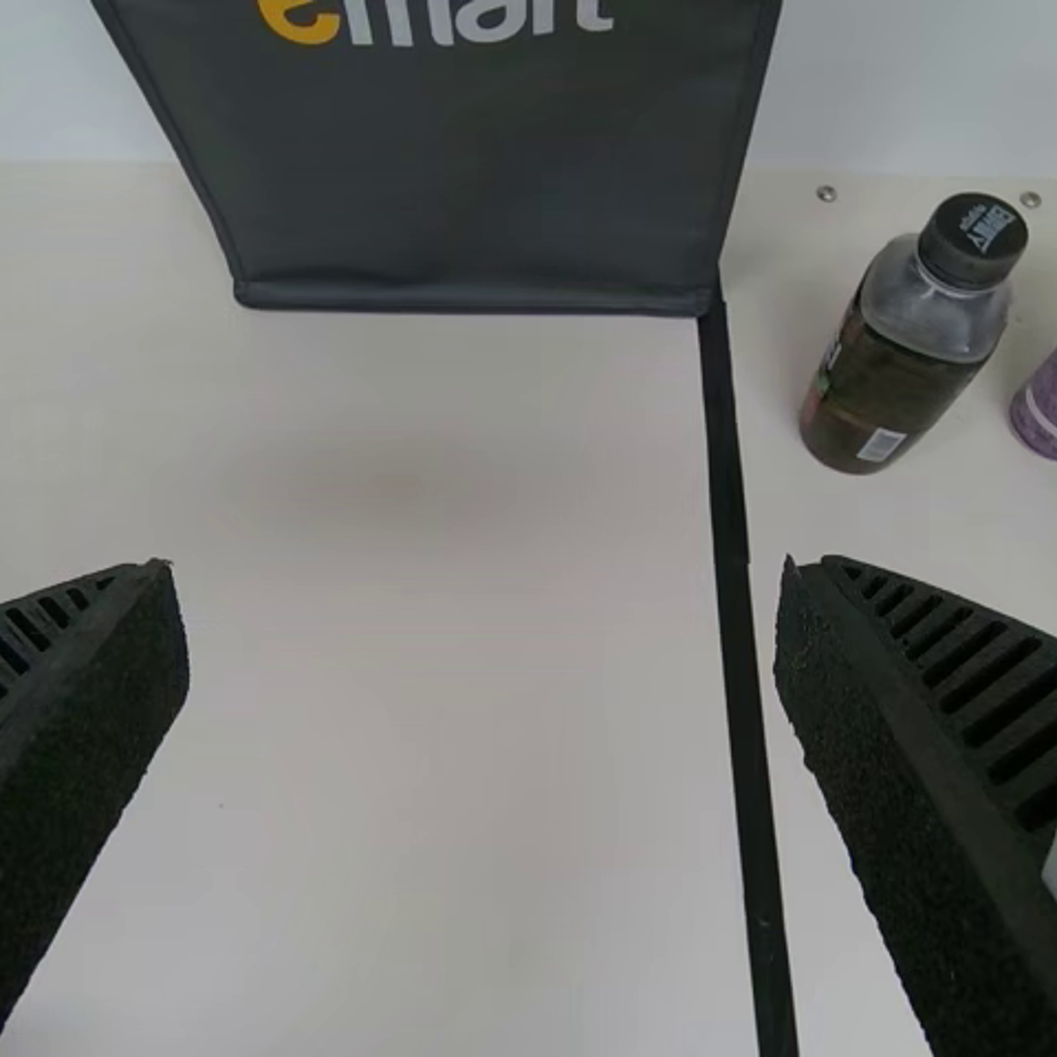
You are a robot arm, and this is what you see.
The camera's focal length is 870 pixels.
**Question:** Give an estimate of the distance between the dark strip near (774, 1003) and the bottle near (925, 320). Answer in a sentence.
**Answer:** The distance is about 31.1 cm.

**Question:** In this picture, how far from the camera is the dark strip near (774, 1003)? Tell me briefly.
**Answer:** Depth: 38.1 cm.

**Question:** need width of the bottle near (925, 320)
Tell me briefly.
**Answer:** Approximately 6.4 cm.

